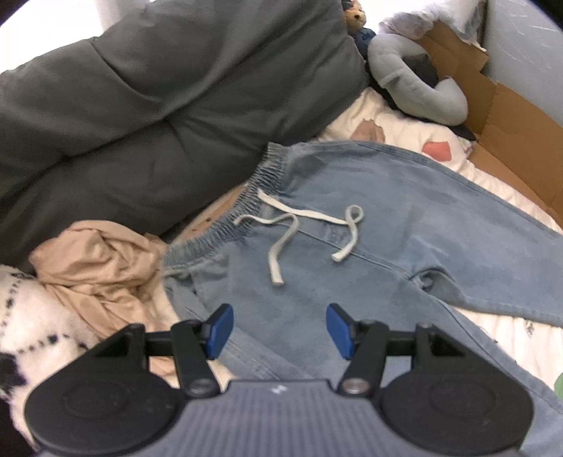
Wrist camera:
> So how far away from us is pixel (188, 347) in this picture? (in m) Return JSON.
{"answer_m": 0.080}
> Estimate how far from the lens pixel (93, 232) is. (in m) Return JSON.
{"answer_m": 0.296}
> Tell me how far into the scene pixel (384, 426) sits, measured from the camera. (in m) Return JSON.
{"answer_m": 0.044}
> Quick one: depth of pixel (384, 303)? (in m) Return JSON.
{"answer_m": 0.314}
> Report the depth value at pixel (489, 195). (in m) Return JSON.
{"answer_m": 0.387}
> How far away from the viewer does pixel (121, 144) sit? (in m) Return JSON.
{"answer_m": 0.319}
